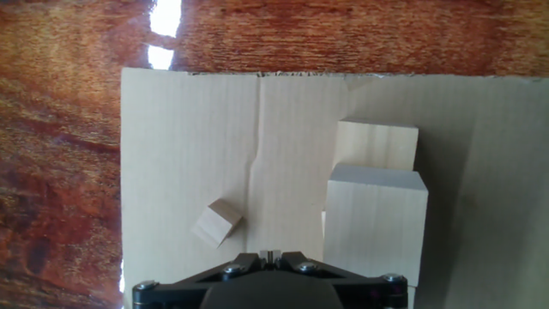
Question: Need depth of the surface at x=218, y=245 from the camera. Measure in centimeters. No need to be exact. Just the number.
Answer: 36

Question: Is the gap between the camera and the surface at x=292, y=219 smaller than 30 centimeters?
Answer: No

Question: Which is the closer of the two, the surface at x=361, y=172 or the surface at x=175, y=137?
Answer: surface at x=361, y=172

